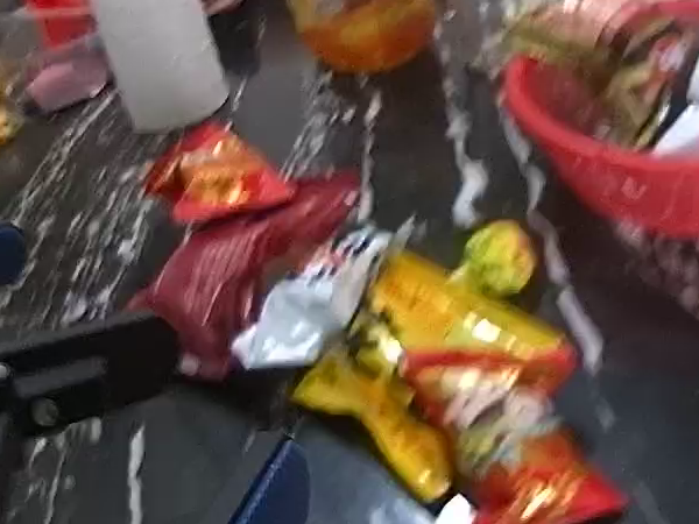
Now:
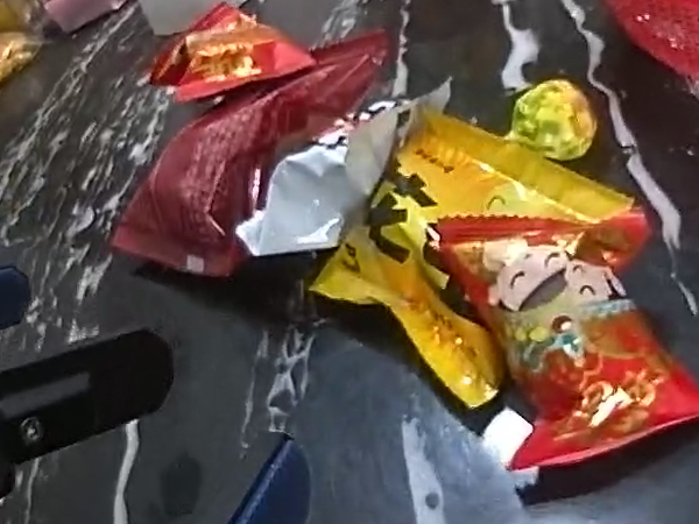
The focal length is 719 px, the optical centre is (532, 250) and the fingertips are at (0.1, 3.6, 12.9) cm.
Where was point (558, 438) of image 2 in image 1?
out of view
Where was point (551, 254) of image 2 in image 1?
[495, 385]
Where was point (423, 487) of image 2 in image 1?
out of view
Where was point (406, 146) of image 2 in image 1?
[377, 282]
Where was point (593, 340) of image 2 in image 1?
[526, 452]
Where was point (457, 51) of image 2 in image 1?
[413, 175]
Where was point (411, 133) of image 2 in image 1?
[382, 270]
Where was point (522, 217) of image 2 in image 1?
[472, 352]
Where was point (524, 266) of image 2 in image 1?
[474, 393]
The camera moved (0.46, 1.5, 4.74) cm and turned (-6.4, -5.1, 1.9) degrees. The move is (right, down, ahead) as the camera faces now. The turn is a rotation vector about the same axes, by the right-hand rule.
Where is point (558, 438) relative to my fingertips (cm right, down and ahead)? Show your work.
In image 1: out of view, so can't triangulate
Depth ≈ 15.9 cm
Right of the camera = (x − centre x) × depth ÷ focal length = (558 − 532) × 15.9 ÷ 719 = 0.6 cm
Down from the camera = (y − centre y) × depth ÷ focal length = (438 − 250) × 15.9 ÷ 719 = 4.2 cm
Offset = (right, down, depth) − fingertips = (0.6, 4.2, 15.9) − (0.1, 3.6, 12.9) = (0.5, 0.6, 3.0) cm
Between the fingers? no
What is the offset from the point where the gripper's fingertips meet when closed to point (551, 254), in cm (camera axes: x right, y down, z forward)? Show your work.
In image 1: (495, 385)
Lens distortion: small
With the camera's turn undone = (495, 385) rotated by (6.4, 5.1, -1.9) degrees = (562, 303)
Shift in y = 303 − 254 = 49 px
Pixels from centre = 303 − 250 = 53 px
Depth = (focal length × move down − pixels from centre × move ahead) ÷ shift = (719 × 1.5 − 53 × 4.74) ÷ 49 = (1078.5 − 251.22) ÷ 49 = 827.28 ÷ 49 = 16.9 cm
Right of the camera = (x − centre x) × depth ÷ focal length = (551 − 532) × 16.9 ÷ 719 = 0.4 cm
Down from the camera = (y − centre y) × depth ÷ focal length = (254 − 250) × 16.9 ÷ 719 = 0.1 cm
Offset = (right, down, depth) − fingertips = (0.4, 0.1, 16.9) − (0.1, 3.6, 12.9) = (0.3, -3.5, 4.0) cm
Between the fingers? no
